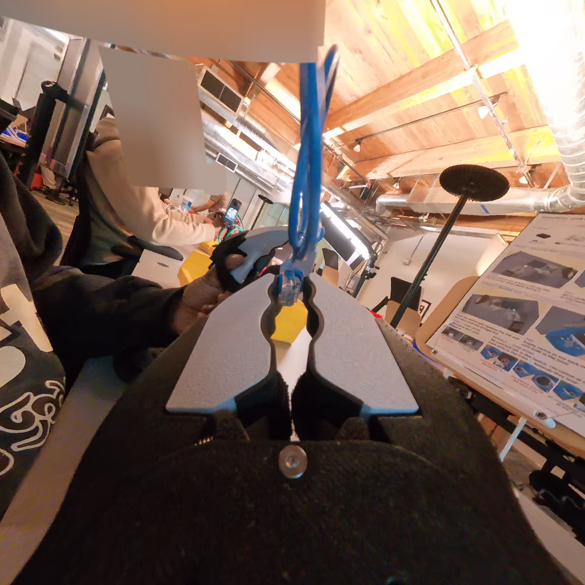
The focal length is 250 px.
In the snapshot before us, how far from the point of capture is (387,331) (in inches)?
3.52

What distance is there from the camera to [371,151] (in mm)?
4731

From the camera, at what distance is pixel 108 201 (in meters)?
0.881

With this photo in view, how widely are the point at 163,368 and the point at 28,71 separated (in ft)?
20.717

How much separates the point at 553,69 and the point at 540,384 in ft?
7.198

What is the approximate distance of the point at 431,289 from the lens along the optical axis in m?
4.972

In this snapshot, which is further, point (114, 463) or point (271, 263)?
point (271, 263)

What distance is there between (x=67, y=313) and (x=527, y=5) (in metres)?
2.366

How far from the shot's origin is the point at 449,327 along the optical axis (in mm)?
579

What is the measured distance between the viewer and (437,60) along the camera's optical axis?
251.9 cm

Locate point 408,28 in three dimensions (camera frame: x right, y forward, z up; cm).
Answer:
(113.7, 240.8, 259.3)

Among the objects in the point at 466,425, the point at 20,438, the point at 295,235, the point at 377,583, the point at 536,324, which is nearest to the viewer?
the point at 377,583

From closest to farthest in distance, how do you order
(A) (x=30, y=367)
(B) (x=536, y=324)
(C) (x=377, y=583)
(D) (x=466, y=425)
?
(C) (x=377, y=583) → (D) (x=466, y=425) → (A) (x=30, y=367) → (B) (x=536, y=324)

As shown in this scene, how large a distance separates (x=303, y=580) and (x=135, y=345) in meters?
0.300

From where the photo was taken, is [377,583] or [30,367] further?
[30,367]

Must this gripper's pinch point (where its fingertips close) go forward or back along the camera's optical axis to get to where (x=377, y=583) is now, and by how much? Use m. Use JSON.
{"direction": "back", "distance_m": 0.108}

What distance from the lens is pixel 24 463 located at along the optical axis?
0.507 ft

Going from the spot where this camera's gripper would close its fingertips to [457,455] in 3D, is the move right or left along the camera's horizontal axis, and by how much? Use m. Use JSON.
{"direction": "right", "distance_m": 0.037}

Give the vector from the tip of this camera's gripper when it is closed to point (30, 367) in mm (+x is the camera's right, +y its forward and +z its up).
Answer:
(-204, 47, -67)

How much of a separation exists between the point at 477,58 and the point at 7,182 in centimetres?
323.4

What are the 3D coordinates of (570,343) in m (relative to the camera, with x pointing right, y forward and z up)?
(0.487, 0.430, -0.090)

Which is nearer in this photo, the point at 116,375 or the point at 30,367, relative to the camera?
the point at 30,367

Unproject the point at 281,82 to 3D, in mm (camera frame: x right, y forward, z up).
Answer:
(-188, 4033, 3457)

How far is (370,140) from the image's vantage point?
440.1cm

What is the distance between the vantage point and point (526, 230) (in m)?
0.599

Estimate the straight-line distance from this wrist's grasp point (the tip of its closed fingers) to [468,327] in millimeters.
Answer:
573

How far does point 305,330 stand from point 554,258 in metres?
0.641
